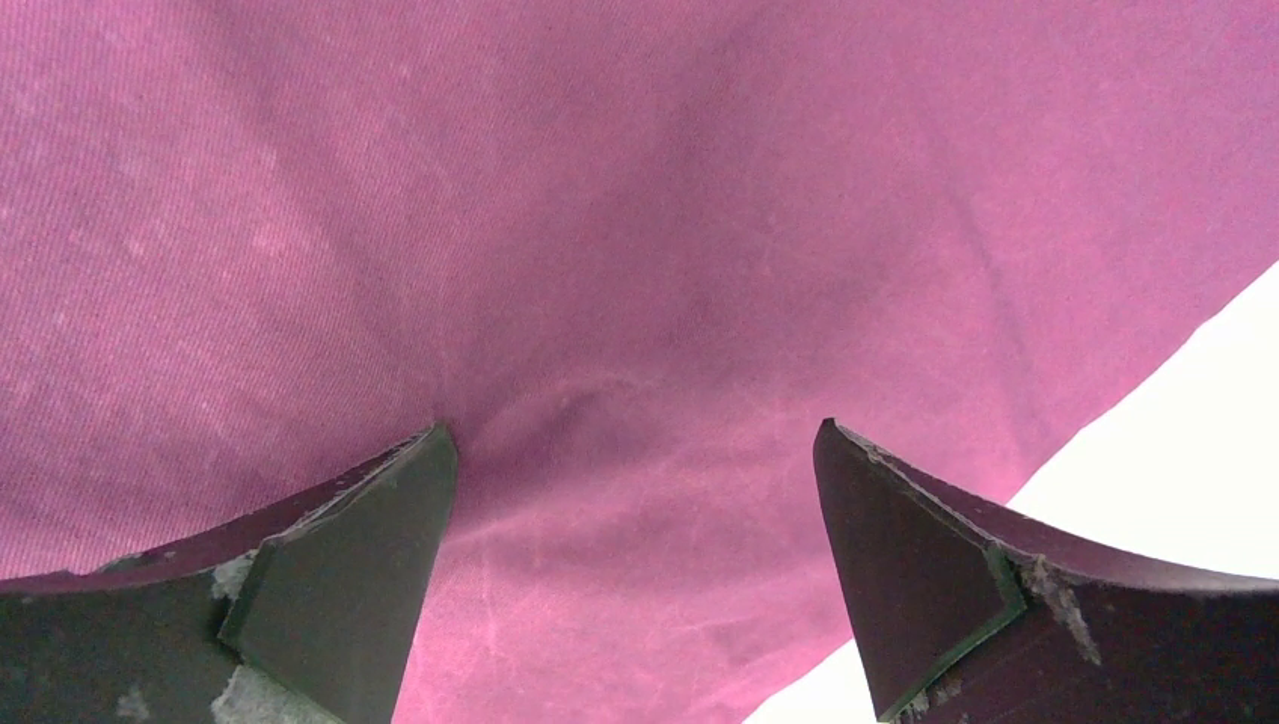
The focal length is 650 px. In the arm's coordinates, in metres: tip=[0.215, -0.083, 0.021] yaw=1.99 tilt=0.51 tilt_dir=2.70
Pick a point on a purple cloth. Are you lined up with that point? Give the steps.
Purple cloth: pixel (619, 233)
Where the gripper would land: (605, 402)
Offset right in the image ≈ 0.004 m
Offset up in the image ≈ 0.044 m
Image right, in the arm's axes = (cos(yaw), sin(yaw)) = (cos(1.99), sin(1.99)) = (-0.407, 0.913)
Image up, in the arm's axes = (-sin(yaw), cos(yaw)) = (-0.913, -0.407)
Move = offset right × image right + offset up × image up = 0.004 × (-0.407, 0.913) + 0.044 × (-0.913, -0.407) = (-0.042, -0.014) m
Target = tip + move = (0.215, -0.083) + (-0.042, -0.014) = (0.173, -0.097) m
Length of the move = √((-0.042)² + (-0.014)²) = 0.044 m
Lined up (within 0.02 m)? 0.044 ≥ 0.02, so no
